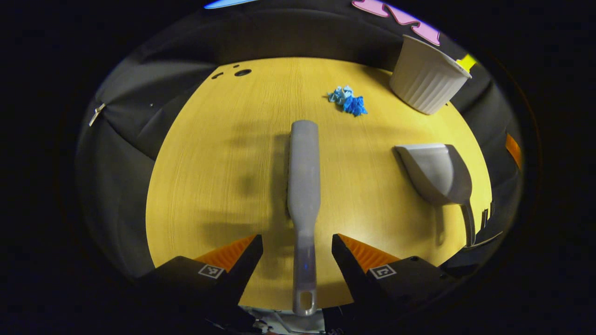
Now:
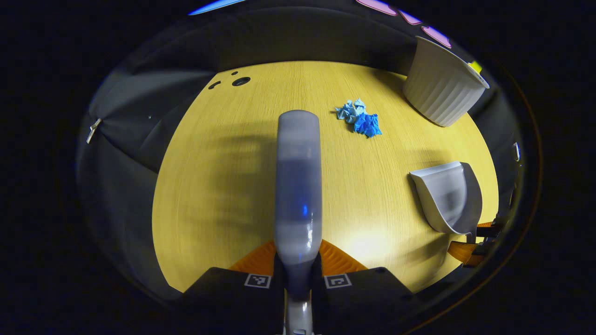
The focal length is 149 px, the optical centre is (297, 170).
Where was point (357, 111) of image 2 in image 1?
[346, 95]
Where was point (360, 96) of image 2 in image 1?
[349, 84]
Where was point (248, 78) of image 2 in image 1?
[249, 70]
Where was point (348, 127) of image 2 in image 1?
[338, 108]
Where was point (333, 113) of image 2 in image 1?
[325, 97]
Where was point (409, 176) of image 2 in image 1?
[394, 148]
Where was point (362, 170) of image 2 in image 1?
[351, 142]
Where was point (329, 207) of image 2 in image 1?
[323, 171]
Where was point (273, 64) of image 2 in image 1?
[271, 59]
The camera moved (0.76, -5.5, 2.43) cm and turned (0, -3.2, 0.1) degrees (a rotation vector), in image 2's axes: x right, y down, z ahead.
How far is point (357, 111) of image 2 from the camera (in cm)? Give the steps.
Same point in image 1: (346, 95)
Lens distortion: too large to triangulate
Depth by eye ≈ 22.2 cm
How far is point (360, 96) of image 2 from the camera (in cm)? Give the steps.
Same point in image 1: (349, 84)
Lens distortion: too large to triangulate
Depth by eye ≈ 27.4 cm
